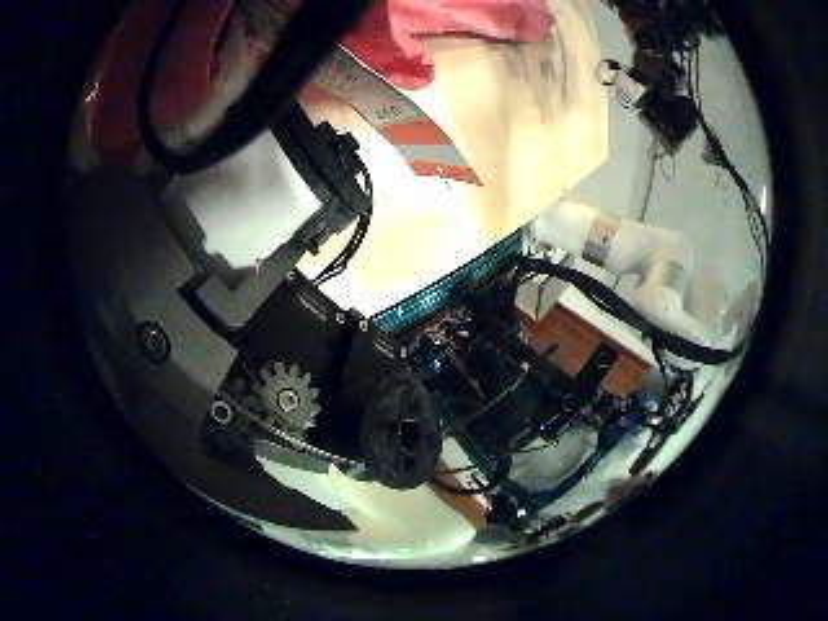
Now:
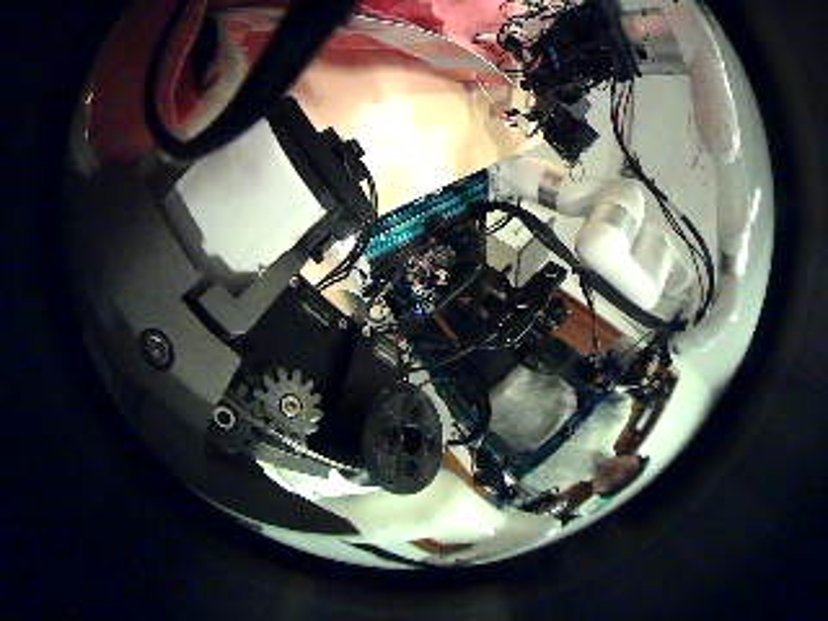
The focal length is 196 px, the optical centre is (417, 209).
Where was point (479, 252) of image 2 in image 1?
[509, 303]
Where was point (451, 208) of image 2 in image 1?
[481, 267]
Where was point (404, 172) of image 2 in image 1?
[431, 246]
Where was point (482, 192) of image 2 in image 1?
[516, 243]
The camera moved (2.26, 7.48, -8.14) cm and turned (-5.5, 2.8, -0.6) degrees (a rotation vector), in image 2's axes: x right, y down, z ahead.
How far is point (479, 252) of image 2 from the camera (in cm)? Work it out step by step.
Match in image 1: (509, 303)
Lens distortion: too large to triangulate
Depth by eye: about 56.4 cm
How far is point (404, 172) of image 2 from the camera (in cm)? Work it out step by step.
Match in image 1: (431, 246)
Lens distortion: small
Without the rotation = (431, 246) rotated by (5.5, -2.8, 0.6) degrees = (421, 227)
Parallax in y = 227 - 172 = 55 px
Pixels from centre = 227 - 209 = 18 px
Depth = (focal length * move down - pixels from centre * move ahead) / parallax = (196 * 7.48 - 18 * (-8.14)) / 55 = (1466.08 - (-146.52)) / 55 = 1612.6 / 55 = 29.3 cm
